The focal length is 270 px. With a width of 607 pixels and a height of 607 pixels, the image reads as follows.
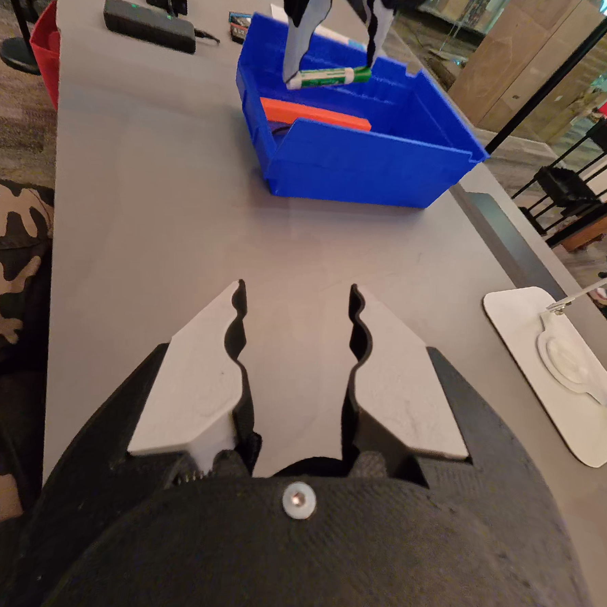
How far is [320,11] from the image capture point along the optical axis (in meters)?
0.29

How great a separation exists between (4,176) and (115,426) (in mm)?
1457

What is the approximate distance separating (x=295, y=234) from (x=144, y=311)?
185mm

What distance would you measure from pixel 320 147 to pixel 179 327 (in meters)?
0.23

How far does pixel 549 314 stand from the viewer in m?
0.42

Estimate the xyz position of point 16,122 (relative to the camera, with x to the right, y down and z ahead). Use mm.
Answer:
(-1153, -726, 1102)

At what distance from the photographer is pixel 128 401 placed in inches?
2.76

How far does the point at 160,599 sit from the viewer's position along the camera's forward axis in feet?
0.12

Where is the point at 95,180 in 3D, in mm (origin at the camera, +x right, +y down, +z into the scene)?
(-210, -124, 277)

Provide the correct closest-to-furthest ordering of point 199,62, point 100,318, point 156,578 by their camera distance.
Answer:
point 156,578, point 100,318, point 199,62

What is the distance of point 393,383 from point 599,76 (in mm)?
4478

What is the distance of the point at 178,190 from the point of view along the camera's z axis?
12.03 inches

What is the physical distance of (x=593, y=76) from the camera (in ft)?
8.94

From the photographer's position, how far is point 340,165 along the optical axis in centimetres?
32.6

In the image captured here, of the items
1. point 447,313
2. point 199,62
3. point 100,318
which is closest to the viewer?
point 100,318

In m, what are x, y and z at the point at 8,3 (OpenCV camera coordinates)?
(-1.524, -1.544, 1.433)

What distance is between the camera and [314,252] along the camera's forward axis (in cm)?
33.0

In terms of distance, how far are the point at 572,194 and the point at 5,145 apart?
8.877ft

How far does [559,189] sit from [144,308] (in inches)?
84.65

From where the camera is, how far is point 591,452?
0.32 m

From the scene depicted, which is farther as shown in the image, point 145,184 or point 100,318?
point 145,184

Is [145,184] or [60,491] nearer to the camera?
[60,491]
